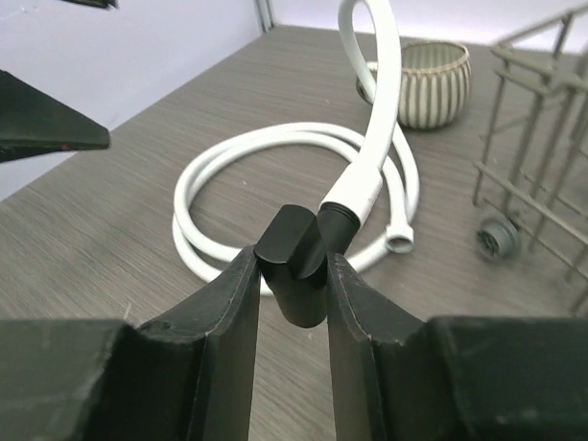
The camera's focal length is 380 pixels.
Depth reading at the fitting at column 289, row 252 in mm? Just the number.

134

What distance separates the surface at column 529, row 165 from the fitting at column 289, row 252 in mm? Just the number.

343

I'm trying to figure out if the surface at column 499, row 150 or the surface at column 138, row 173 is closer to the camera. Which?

surface at column 499, row 150

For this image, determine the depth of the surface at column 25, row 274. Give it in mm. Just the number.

397

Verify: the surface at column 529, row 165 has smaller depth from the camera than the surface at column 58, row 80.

Yep.

